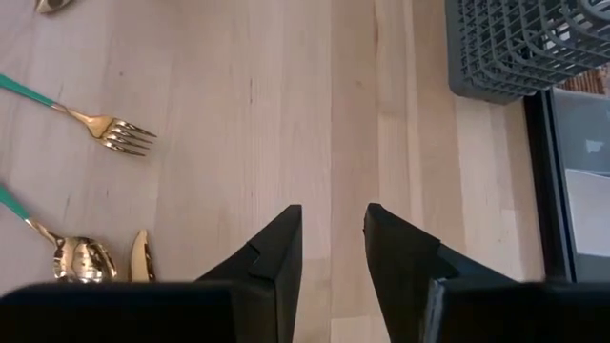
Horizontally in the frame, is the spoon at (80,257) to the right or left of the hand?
left
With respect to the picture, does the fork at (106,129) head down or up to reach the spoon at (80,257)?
down
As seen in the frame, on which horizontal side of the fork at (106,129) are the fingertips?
right
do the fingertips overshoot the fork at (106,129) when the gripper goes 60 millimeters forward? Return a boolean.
false
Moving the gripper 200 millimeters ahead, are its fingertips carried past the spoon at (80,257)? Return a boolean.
true
